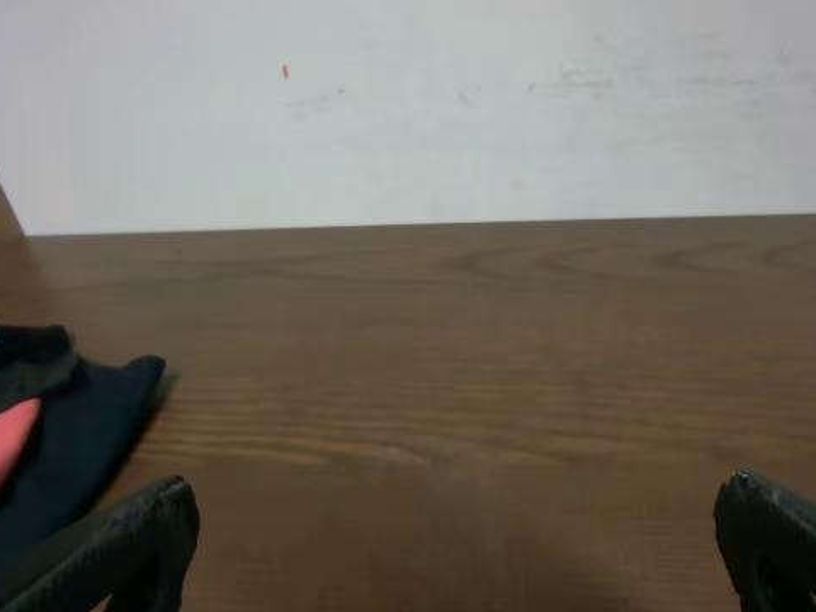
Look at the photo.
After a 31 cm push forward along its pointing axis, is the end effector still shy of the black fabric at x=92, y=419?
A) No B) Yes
A) No
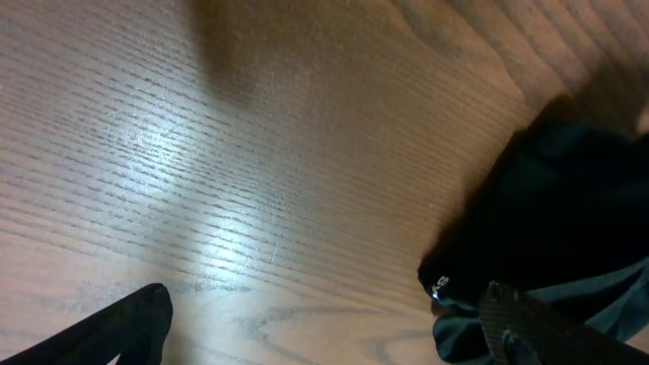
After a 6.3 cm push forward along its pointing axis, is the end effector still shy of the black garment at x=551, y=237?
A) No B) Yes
B) Yes
